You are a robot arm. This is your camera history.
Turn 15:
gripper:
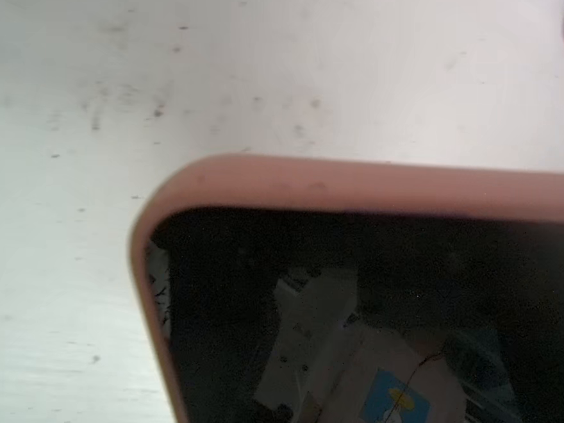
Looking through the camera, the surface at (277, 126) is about 207 mm away.
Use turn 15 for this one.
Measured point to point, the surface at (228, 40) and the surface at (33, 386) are 152 mm apart.
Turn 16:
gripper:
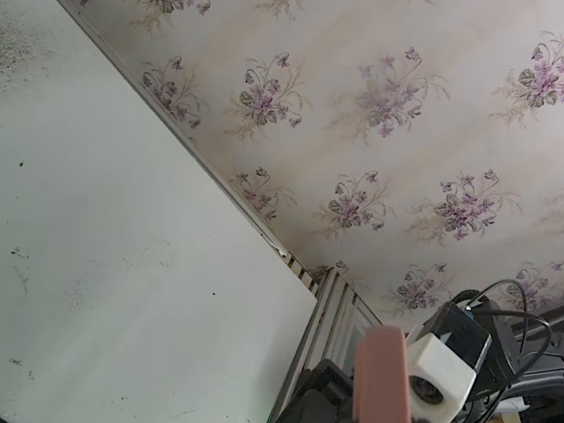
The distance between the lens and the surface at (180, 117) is 821 mm.
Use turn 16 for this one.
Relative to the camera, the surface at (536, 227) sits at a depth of 677 mm.
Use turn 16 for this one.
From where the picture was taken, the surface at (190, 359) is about 585 mm away.
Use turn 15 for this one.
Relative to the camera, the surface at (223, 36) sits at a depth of 195 mm.
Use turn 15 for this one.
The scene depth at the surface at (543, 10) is 232 mm.
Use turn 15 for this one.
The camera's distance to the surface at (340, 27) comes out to 205 mm.
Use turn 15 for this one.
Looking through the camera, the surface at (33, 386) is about 203 mm away.
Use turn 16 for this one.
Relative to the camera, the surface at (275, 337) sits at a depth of 692 mm.
